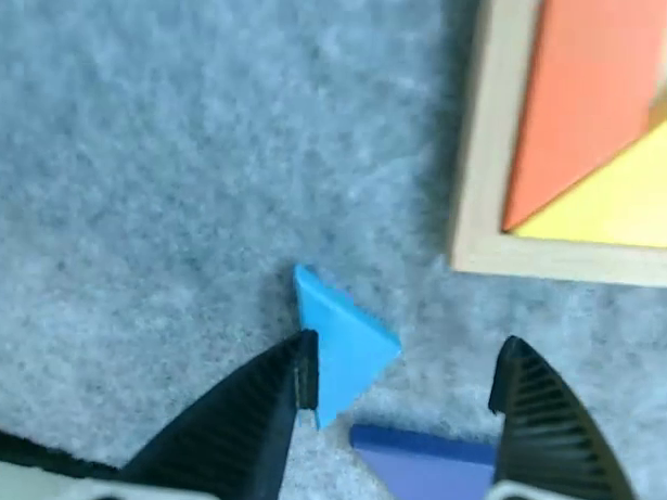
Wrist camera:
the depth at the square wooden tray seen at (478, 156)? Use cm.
Approx. 10.3 cm
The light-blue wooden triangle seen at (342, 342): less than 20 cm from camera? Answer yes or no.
Yes
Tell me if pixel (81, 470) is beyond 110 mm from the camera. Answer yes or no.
Yes
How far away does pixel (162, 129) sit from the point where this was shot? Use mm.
Approx. 111 mm
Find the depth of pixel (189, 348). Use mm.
Approx. 132 mm
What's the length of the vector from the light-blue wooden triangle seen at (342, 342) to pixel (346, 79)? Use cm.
Approx. 6.2 cm
